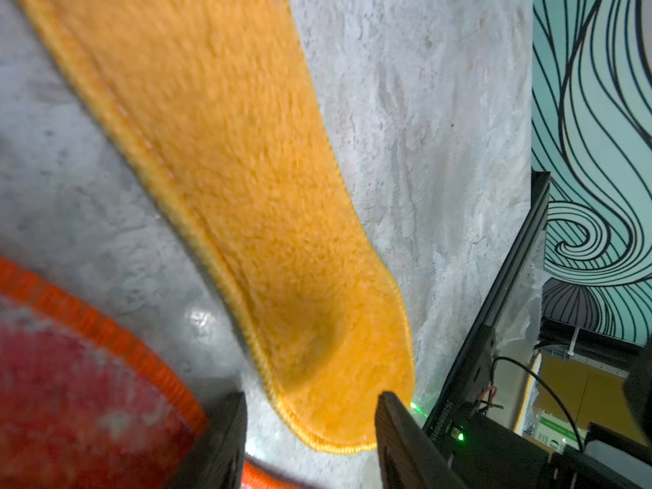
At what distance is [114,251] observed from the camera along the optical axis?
0.064 metres

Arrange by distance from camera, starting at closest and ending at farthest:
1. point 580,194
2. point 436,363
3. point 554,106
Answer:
point 436,363, point 554,106, point 580,194

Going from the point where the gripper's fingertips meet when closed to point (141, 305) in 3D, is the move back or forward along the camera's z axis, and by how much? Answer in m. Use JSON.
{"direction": "back", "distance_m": 0.025}

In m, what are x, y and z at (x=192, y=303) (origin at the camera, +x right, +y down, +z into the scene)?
(-0.040, 0.016, 0.078)

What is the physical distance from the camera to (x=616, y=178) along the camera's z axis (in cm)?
33.0

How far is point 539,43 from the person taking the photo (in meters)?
0.290

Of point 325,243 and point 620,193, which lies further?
point 620,193

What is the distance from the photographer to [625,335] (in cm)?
44.6

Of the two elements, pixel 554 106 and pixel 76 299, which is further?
pixel 554 106

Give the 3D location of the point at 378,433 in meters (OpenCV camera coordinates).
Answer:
(0.017, 0.058, 0.090)

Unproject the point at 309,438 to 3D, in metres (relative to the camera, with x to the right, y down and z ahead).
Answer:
(-0.007, 0.078, 0.115)

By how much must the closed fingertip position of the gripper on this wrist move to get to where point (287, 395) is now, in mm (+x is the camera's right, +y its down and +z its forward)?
(-9, 3, 10)

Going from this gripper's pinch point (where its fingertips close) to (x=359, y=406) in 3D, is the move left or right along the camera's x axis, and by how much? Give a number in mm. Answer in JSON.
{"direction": "right", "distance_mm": 22}

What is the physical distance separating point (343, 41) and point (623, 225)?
437mm

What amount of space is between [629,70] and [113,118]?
40.8cm

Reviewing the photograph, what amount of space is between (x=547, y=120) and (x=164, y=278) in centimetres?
41.7

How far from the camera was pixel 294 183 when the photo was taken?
9.2 cm

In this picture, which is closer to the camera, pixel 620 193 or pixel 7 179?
pixel 7 179

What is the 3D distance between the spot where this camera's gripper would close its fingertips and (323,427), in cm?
3.5

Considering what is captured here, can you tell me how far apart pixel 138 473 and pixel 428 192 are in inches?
6.65

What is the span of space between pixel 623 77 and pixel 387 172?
1.009 feet

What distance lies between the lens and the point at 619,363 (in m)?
0.446

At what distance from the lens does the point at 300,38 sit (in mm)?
91

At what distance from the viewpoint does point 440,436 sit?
0.736ft

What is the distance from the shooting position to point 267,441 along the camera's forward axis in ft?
0.353

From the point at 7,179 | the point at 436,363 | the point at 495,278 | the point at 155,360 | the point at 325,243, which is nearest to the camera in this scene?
the point at 7,179

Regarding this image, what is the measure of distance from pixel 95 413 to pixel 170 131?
0.066 metres
